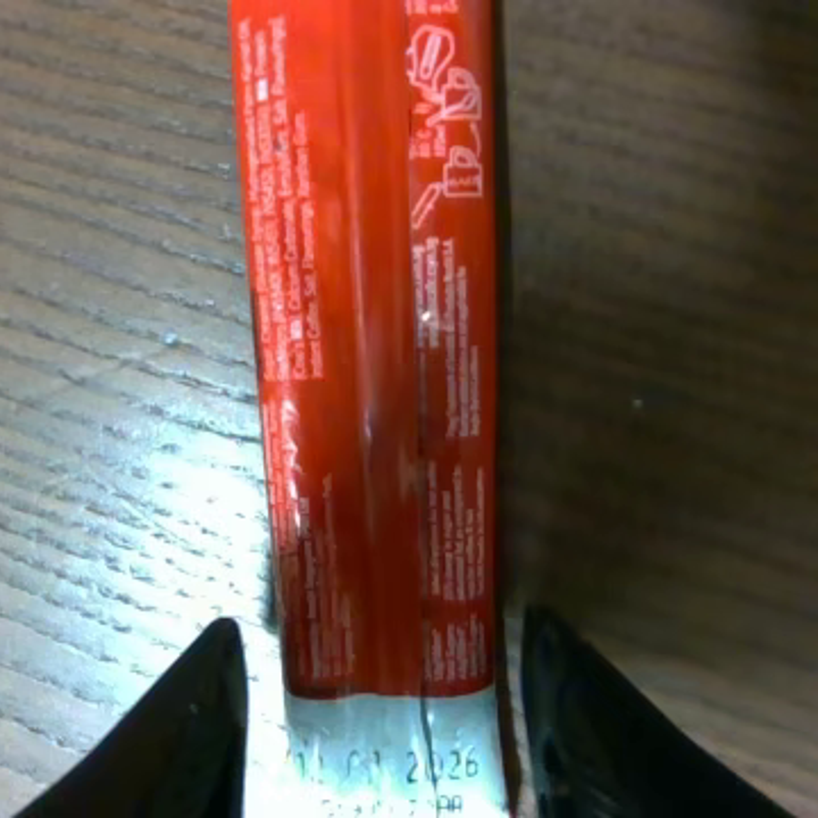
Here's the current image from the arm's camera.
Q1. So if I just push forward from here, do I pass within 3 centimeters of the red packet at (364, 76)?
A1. no

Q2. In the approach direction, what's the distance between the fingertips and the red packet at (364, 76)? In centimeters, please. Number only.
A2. 1.7

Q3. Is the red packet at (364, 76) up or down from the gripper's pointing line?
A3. up

